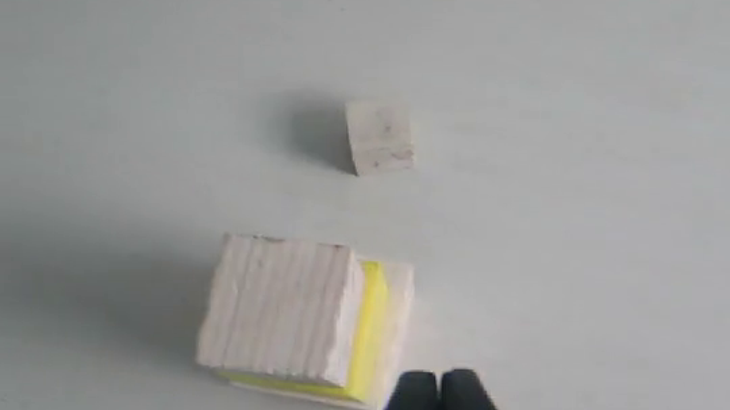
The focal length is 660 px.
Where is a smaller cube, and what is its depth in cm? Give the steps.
Location: (380, 126)
Edge pixels: (375, 101), (385, 171)
Span in pixels = √((385 - 375)² + (171 - 101)²) = 71 px
True span ≈ 4.8 cm
Depth = focal length · true span / span in pixels = 660 · 4.8 / 71 = 44.6 cm
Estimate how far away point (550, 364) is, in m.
0.419
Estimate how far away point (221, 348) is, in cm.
23.5
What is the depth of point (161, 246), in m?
0.446
